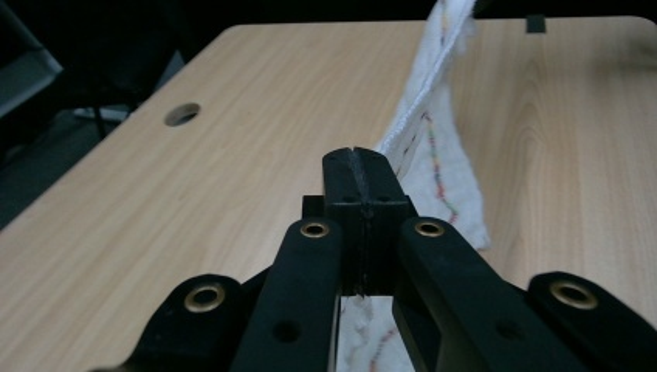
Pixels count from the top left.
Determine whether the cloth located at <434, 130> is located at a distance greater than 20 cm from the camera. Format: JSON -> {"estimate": true}
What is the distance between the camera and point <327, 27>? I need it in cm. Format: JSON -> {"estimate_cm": 52.8}
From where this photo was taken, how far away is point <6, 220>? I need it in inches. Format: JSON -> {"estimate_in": 56.2}
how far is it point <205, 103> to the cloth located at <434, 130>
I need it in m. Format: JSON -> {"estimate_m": 0.300}
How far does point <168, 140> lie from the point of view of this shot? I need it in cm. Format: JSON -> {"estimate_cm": 40.6}
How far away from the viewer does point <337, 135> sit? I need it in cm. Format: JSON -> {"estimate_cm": 35.1}
